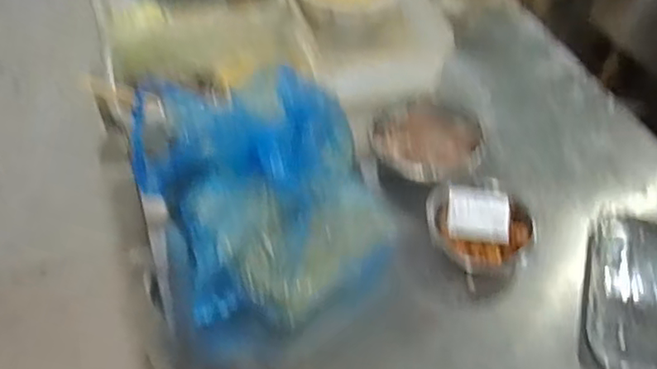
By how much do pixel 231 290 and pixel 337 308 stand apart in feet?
0.411

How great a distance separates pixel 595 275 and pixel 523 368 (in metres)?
0.171

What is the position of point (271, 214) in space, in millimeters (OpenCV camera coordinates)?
(-67, 35, 700)

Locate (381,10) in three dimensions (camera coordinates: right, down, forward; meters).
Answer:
(0.096, -0.318, 1.090)

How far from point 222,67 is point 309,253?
1.399 ft

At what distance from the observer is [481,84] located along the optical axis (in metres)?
1.057

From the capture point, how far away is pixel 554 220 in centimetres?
84.7

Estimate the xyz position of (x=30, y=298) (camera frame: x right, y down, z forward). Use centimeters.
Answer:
(-85.2, 32.5, 170.3)

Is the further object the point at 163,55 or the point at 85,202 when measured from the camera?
the point at 85,202

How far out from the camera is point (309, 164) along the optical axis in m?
0.700

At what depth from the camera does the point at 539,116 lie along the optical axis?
101.1cm

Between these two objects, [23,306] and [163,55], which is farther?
[23,306]

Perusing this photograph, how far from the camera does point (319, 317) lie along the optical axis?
0.691m

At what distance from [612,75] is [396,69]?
1432 mm

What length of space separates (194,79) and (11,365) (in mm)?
1123

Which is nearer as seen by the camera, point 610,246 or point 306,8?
point 610,246

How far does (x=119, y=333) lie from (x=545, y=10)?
5.929 ft

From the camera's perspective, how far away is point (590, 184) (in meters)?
0.901

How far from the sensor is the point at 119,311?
1821mm

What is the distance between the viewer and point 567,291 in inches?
29.96

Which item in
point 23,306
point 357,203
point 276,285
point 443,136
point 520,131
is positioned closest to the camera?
point 276,285

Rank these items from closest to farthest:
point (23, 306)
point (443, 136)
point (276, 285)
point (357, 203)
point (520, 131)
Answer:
1. point (276, 285)
2. point (357, 203)
3. point (443, 136)
4. point (520, 131)
5. point (23, 306)

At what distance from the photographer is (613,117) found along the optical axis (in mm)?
1014
